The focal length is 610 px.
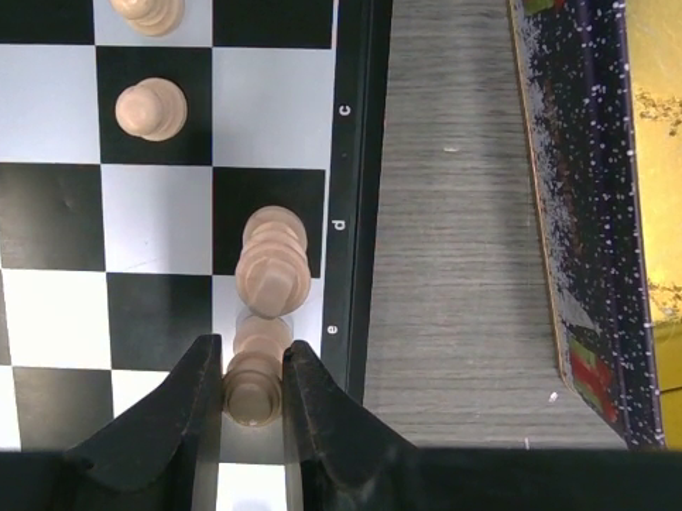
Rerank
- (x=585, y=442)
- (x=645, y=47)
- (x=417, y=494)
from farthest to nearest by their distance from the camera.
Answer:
1. (x=585, y=442)
2. (x=645, y=47)
3. (x=417, y=494)

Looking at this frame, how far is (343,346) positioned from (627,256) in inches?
3.12

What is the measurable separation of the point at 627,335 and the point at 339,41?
103 millimetres

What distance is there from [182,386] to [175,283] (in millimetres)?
76

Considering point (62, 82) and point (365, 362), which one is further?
point (365, 362)

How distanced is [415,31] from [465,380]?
112 millimetres

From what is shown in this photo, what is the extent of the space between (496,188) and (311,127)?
0.205 ft

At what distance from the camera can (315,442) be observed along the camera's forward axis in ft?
0.267

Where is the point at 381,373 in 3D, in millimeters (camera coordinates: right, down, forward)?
(13, 40, 207)

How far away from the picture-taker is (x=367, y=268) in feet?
0.595

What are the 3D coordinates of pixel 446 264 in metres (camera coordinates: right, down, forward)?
(0.033, 0.003, 0.199)

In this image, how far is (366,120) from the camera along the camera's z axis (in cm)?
17.0

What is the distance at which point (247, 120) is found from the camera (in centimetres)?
16.7

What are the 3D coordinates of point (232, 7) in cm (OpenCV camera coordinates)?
(-2.9, -6.5, 15.9)

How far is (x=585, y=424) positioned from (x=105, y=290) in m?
0.166

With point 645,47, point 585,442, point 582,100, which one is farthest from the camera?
point 585,442

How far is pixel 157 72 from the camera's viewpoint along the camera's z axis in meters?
0.161

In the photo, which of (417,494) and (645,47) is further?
(645,47)

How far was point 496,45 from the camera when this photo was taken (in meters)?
0.184

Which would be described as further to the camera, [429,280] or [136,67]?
[429,280]

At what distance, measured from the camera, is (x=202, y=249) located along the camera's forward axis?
17.4cm

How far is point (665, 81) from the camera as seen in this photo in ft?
0.609

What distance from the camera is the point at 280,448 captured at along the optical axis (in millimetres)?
192
